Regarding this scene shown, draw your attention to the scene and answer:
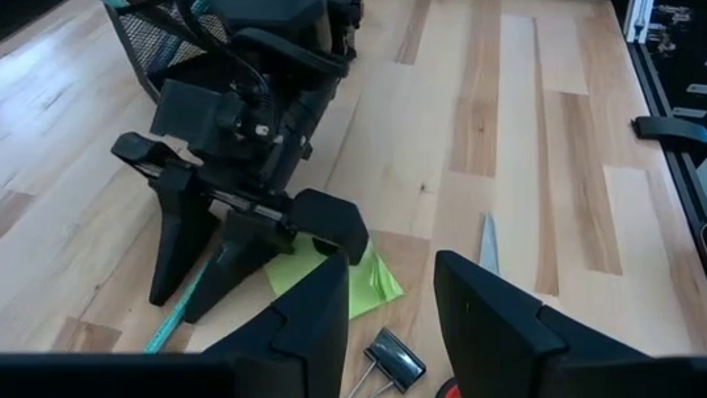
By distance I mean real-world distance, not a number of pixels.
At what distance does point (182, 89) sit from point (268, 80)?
48 millimetres

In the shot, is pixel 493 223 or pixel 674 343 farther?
pixel 493 223

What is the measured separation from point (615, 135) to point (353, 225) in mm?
276

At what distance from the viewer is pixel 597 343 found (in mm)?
61

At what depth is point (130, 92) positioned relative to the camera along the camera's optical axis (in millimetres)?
433

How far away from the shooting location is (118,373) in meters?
0.035

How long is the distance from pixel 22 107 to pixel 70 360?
0.502 meters

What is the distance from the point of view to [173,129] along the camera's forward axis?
232 mm

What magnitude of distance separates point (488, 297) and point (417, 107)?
0.354 meters

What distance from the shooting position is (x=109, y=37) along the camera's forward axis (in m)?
0.510

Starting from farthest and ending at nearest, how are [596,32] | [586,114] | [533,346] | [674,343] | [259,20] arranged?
1. [596,32]
2. [586,114]
3. [674,343]
4. [259,20]
5. [533,346]

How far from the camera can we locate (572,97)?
42.2 cm

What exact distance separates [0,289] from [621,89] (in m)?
0.559

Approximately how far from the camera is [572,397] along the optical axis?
0.165ft

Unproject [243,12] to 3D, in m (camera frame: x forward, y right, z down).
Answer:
(0.229, -0.060, -0.101)

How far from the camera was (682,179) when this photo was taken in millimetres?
346

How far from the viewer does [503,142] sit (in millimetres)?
378

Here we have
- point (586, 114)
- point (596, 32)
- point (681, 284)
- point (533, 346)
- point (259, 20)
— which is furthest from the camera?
point (596, 32)

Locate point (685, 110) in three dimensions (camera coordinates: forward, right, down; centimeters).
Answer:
(64.3, 51.1, -13.5)

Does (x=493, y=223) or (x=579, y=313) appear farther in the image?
(x=493, y=223)

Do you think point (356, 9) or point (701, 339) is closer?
point (701, 339)

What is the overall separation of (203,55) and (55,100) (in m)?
0.159

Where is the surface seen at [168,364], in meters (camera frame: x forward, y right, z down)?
(0.034, -0.015, 0.013)
